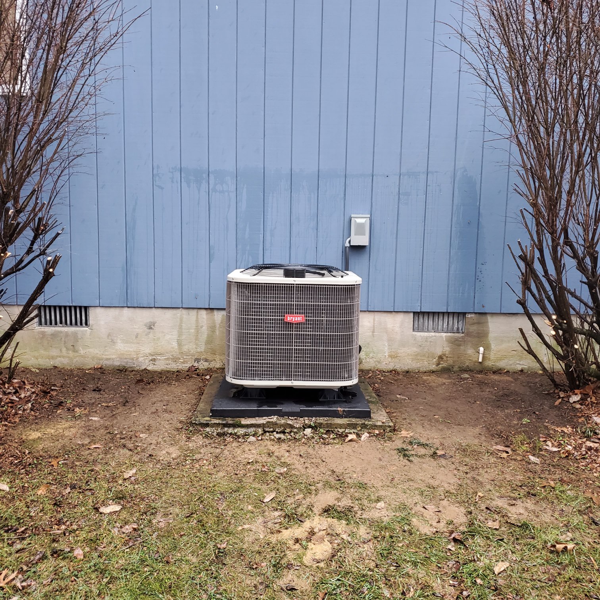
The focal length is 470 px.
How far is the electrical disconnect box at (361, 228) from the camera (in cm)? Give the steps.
Endpoints: (360, 214), (359, 245)
Actual size ≈ 30.7 cm
Size in the image = √((360 - 359)² + (245 - 214)²) = 31 px
Depth = focal length × actual size / size in the image = 470 × 30.7 / 31 = 465.5 cm
